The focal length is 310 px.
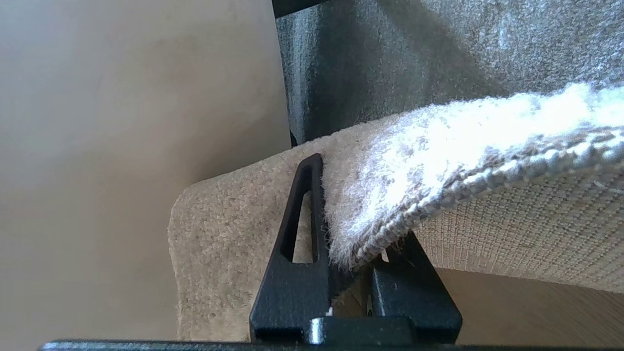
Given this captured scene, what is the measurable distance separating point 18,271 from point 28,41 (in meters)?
0.146

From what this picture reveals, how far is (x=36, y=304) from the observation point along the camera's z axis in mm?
218

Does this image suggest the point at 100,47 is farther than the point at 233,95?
No

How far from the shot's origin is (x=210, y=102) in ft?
0.665

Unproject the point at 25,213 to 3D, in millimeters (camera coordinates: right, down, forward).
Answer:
(-166, 21, 179)

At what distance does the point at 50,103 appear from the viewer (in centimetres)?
15.6

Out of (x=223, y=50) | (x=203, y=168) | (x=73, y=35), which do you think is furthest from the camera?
(x=203, y=168)

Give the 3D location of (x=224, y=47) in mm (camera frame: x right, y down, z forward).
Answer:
(-53, -78, 188)

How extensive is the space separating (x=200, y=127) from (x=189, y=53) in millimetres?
49

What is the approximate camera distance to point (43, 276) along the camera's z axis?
20.8 cm

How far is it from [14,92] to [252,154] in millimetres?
139

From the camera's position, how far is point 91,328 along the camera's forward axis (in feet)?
0.855

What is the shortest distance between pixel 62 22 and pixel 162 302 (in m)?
0.242

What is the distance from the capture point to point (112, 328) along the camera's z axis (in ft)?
0.903

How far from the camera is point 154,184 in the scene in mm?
214

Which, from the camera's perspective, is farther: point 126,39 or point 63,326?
point 63,326

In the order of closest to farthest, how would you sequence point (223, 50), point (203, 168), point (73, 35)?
1. point (73, 35)
2. point (223, 50)
3. point (203, 168)

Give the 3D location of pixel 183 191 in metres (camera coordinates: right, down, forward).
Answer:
(-0.095, 0.011, 0.231)

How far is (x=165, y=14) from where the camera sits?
0.531 ft

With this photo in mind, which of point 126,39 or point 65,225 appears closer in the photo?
point 126,39

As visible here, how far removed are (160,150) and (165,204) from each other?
0.152ft

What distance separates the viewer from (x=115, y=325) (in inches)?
10.86

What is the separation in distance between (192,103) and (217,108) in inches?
0.66
